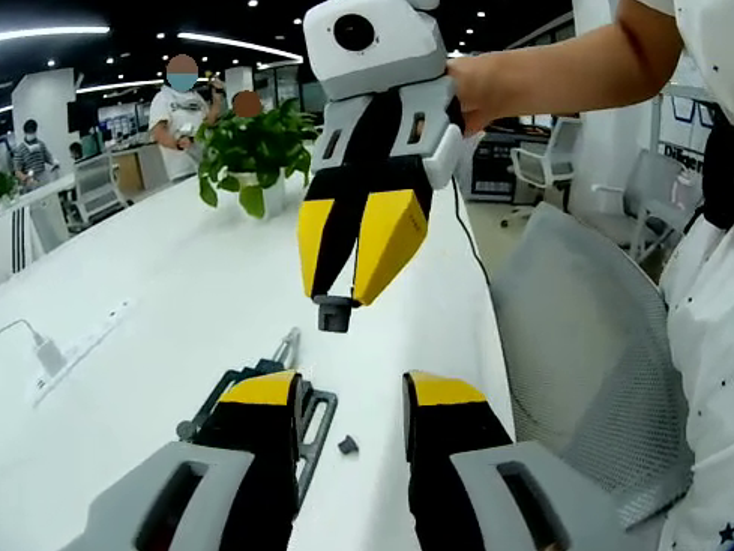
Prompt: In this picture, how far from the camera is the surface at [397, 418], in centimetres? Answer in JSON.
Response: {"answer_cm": 30.2}

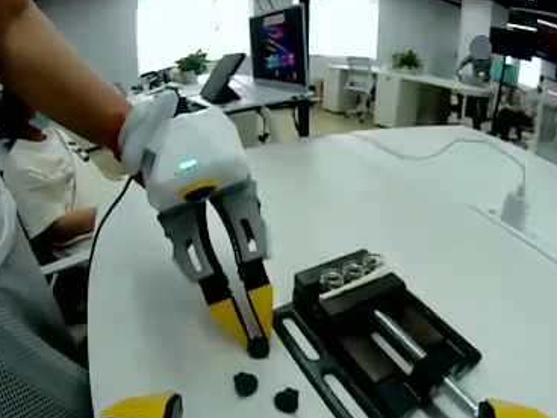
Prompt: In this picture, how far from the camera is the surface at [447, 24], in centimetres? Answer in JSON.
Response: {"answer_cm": 501.8}

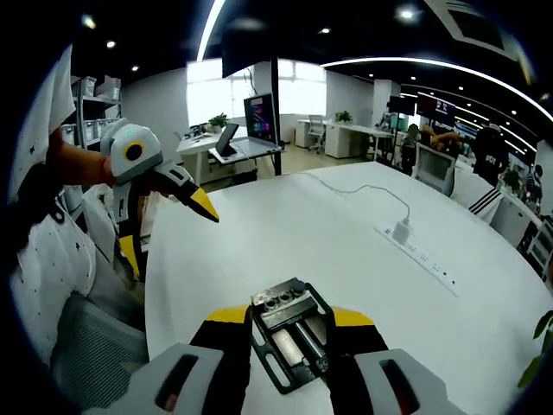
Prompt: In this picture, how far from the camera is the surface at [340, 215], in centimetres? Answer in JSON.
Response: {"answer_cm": 51.0}

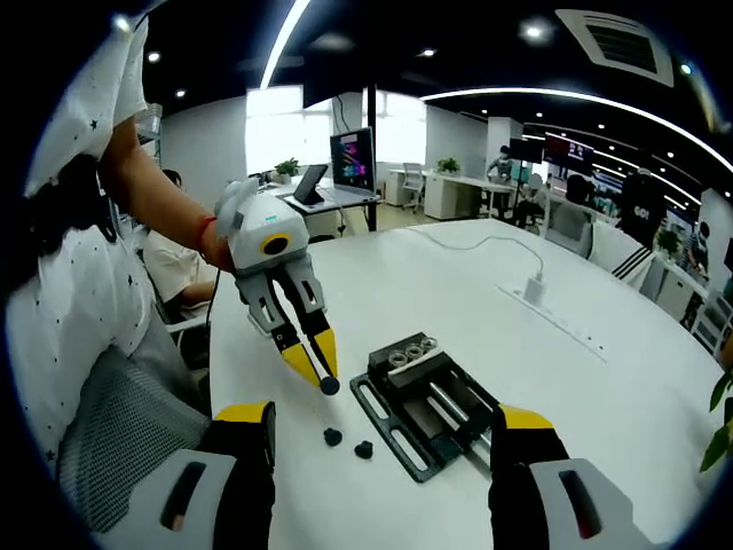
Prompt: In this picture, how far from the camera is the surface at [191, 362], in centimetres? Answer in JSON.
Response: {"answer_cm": 72.8}

